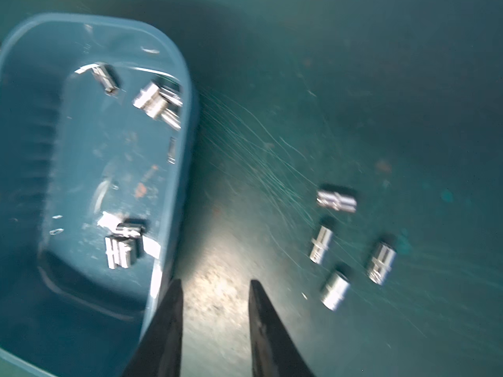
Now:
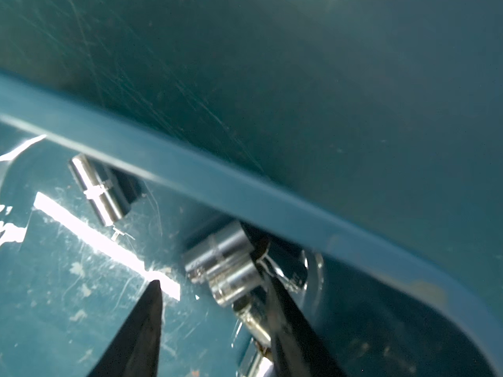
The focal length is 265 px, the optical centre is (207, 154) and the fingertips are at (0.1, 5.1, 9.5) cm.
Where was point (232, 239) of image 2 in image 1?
[154, 90]
